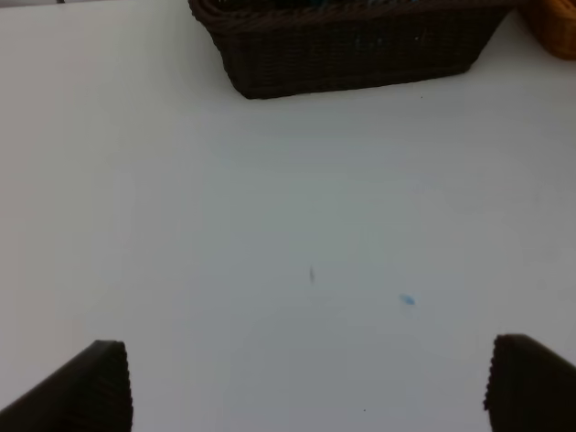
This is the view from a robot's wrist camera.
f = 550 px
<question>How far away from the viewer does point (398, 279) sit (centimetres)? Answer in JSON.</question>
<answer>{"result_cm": 41.7}</answer>
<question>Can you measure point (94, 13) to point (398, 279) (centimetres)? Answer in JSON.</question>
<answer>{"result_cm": 47.8}</answer>
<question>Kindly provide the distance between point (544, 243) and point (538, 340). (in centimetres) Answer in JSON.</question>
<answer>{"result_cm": 8.9}</answer>
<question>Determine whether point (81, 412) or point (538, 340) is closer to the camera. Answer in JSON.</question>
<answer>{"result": "point (81, 412)"}</answer>
